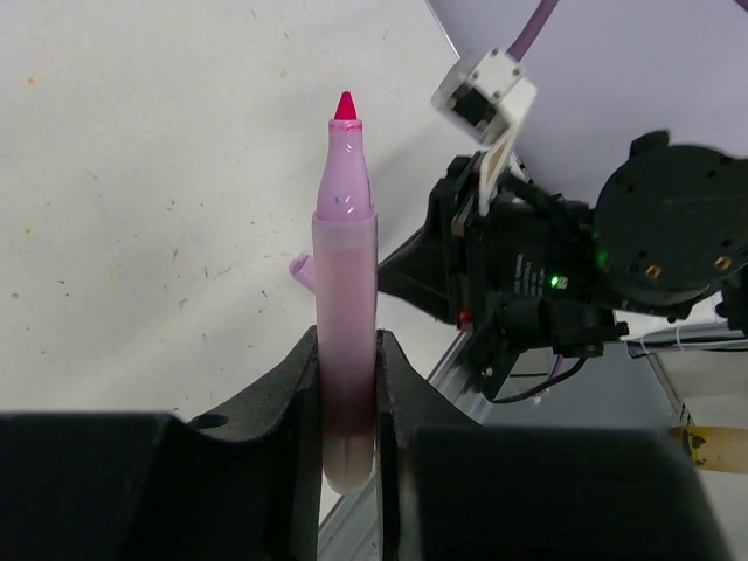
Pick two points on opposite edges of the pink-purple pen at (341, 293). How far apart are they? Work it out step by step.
Real size ≈ 1.4 cm
Opposite edges: (314, 293), (376, 293)
Size in the image = 376 − 314 = 62 px
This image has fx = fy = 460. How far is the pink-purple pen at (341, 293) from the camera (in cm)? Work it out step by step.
Depth = focal length × real size / size in the image = 460 × 1.4 / 62 = 10.4 cm
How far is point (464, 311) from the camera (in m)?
0.286
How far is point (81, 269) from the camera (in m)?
0.312
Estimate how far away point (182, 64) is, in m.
0.387
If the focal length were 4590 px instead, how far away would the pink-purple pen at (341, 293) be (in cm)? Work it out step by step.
Depth = focal length × real size / size in the image = 4590 × 1.4 / 62 = 103.6 cm
